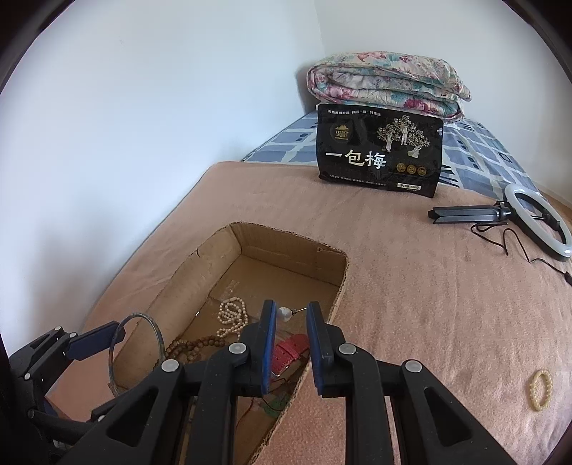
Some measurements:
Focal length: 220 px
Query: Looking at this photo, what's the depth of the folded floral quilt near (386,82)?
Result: ~0.668 metres.
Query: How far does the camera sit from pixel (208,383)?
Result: ~0.059 metres.
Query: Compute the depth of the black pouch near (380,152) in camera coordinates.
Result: ~0.343 metres.
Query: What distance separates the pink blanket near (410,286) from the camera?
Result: ~0.241 metres.
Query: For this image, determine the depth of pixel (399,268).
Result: ~0.262 metres.
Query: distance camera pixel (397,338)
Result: ~0.202 metres.
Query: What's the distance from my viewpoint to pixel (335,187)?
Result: ~0.405 metres.
